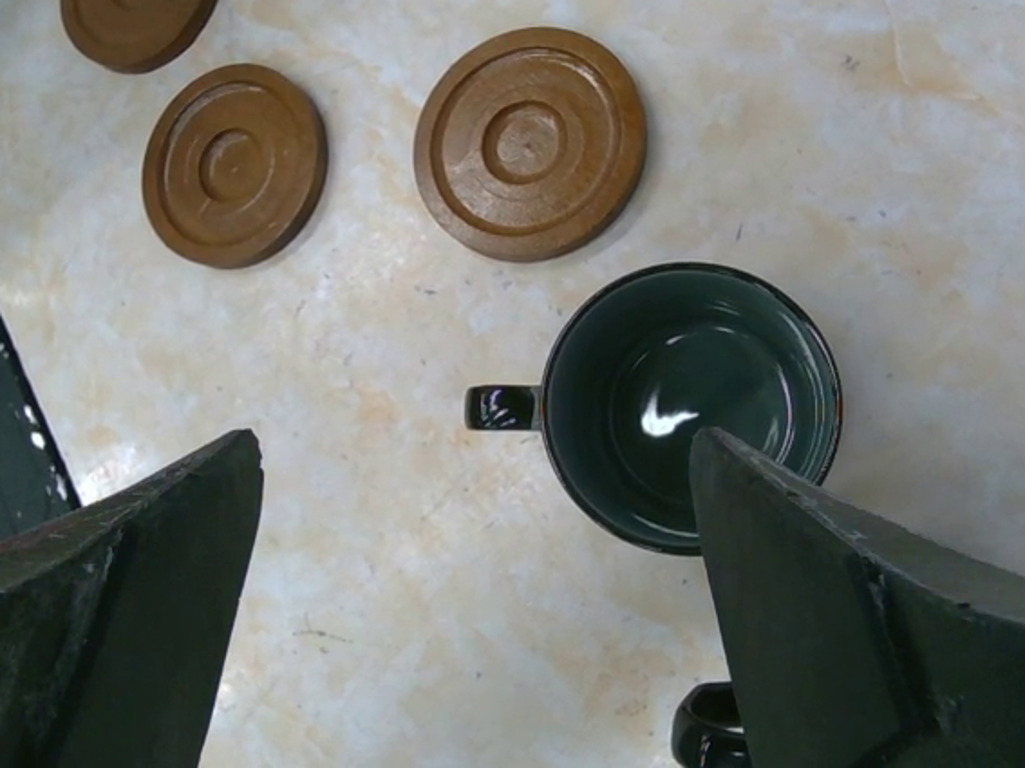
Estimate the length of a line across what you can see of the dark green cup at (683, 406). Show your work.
True size ~ 9.0 cm
Opposite edges: (570, 492), (806, 314)
Size in the image = sqrt((806 - 570)**2 + (492 - 314)**2) = 296 px
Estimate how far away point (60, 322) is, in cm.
44.6
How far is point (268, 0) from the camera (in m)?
0.43
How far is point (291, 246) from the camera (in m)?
0.40
